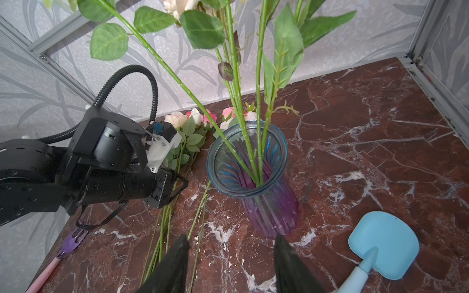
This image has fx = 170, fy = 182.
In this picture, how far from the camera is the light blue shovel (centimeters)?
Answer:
~26.4 centimetres
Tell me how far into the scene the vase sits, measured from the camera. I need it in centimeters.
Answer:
~23.6 centimetres
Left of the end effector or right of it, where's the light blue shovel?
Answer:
Right
